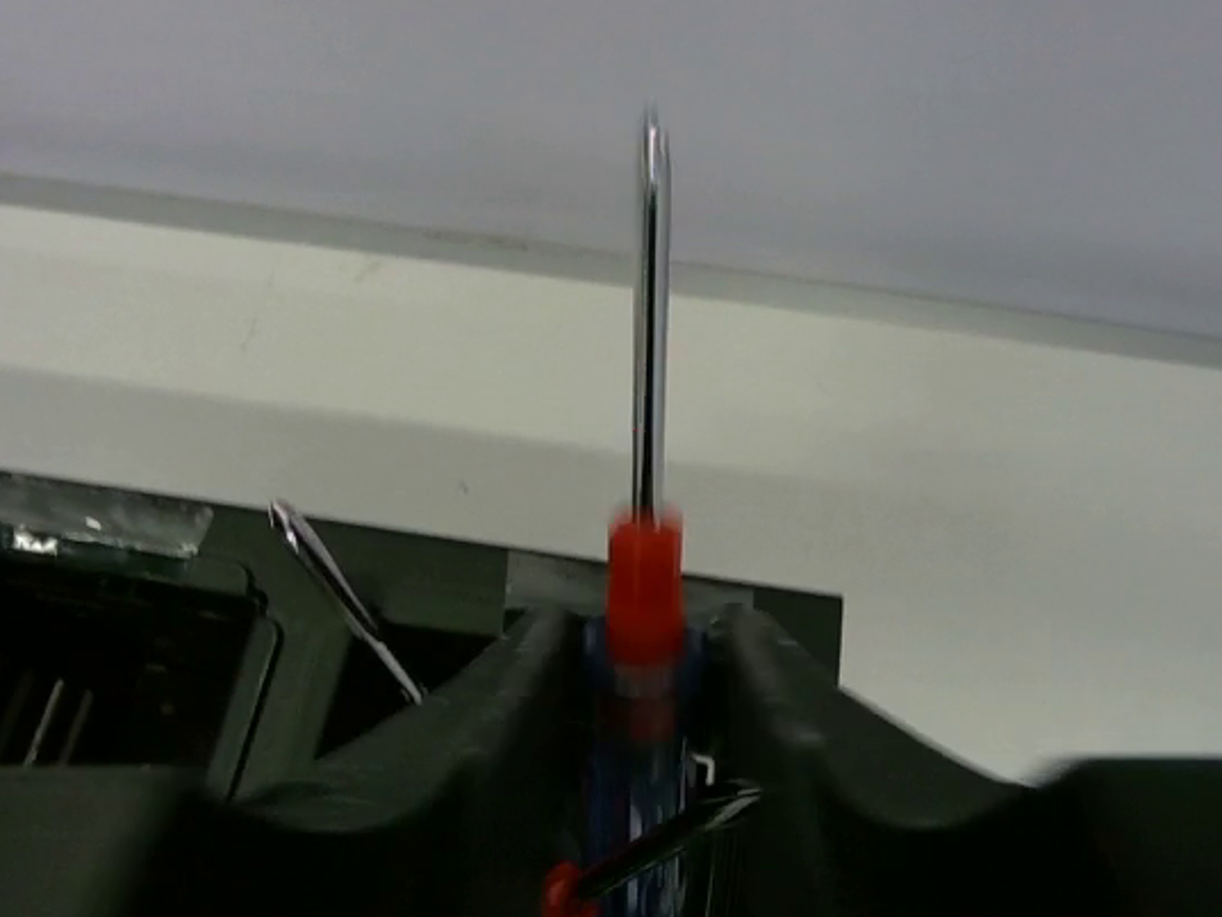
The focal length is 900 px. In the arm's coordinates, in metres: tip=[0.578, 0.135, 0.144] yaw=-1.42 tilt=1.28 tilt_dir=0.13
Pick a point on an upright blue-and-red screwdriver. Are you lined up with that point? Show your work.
Upright blue-and-red screwdriver: pixel (649, 572)
Where the gripper would land if lowered straight down: (643, 627)
Gap right in the picture ≈ 0.000 m
Gap up in the picture ≈ -0.001 m
Picture right, in the arm's axes = (cos(yaw), sin(yaw)) = (cos(-1.42), sin(-1.42)) = (0.150, -0.989)
Picture up, in the arm's axes = (-sin(yaw), cos(yaw)) = (0.989, 0.150)
Move = gap right * picture right + gap up * picture up = 0.000 * (0.150, -0.989) + (-0.001) * (0.989, 0.150) = (-0.001, 0.000) m
Target = tip + move = (0.578, 0.135) + (-0.001, 0.000) = (0.577, 0.135) m
Length of the move = sqrt((-0.001)^2 + 0.000^2) = 0.001 m
Lined up (within 0.02 m)? 0.001 < 0.02, so yes
